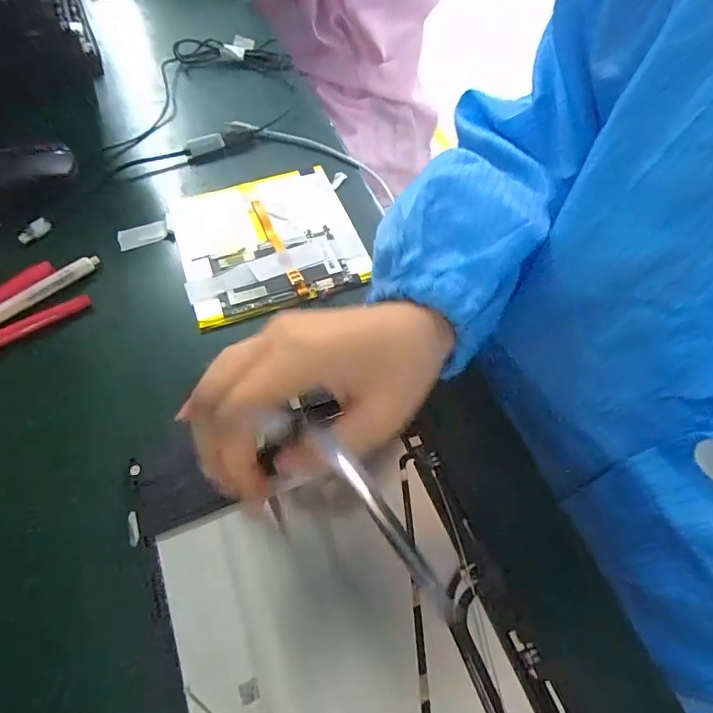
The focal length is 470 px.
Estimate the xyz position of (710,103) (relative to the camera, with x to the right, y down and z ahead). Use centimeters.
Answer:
(12.9, -9.4, 17.5)

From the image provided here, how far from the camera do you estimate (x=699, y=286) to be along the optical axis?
18.8 centimetres

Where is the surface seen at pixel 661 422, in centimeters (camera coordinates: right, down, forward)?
(12.9, 2.7, 21.1)

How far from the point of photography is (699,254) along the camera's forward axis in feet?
0.61

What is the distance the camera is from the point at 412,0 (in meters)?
0.58

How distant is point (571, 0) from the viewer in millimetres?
248

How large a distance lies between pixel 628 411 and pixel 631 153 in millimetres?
112

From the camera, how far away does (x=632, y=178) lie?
201 mm

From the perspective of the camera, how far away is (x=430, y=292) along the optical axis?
22.2cm

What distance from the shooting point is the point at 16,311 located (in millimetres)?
304

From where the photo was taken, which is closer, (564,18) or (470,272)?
(470,272)

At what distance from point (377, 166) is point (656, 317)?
0.72m

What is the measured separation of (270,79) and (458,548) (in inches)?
17.54

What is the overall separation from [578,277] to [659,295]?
34mm

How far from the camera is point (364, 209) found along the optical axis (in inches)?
14.83

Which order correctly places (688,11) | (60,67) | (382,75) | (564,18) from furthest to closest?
(382,75) > (60,67) > (564,18) > (688,11)

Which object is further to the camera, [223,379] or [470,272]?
[470,272]

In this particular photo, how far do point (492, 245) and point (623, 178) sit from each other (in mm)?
59

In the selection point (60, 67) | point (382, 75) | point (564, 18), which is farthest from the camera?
point (382, 75)

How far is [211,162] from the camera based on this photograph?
15.28 inches

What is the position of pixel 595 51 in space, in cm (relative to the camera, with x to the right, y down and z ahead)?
(12.3, -15.9, 24.3)

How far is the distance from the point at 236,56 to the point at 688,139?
431mm

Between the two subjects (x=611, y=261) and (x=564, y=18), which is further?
(x=564, y=18)
